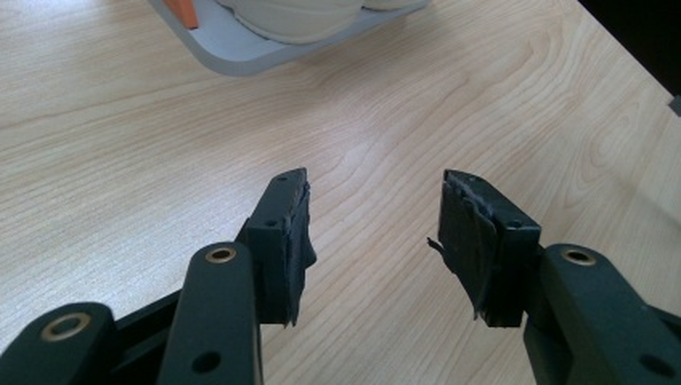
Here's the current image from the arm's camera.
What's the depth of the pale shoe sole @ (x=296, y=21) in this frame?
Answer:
0.201 metres
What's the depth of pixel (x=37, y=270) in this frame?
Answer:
0.131 metres
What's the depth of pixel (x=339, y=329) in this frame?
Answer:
0.165 metres
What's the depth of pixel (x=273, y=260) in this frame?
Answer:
0.077 metres
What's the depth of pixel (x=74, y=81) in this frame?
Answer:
0.168 metres
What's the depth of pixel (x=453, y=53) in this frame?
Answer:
0.306 metres
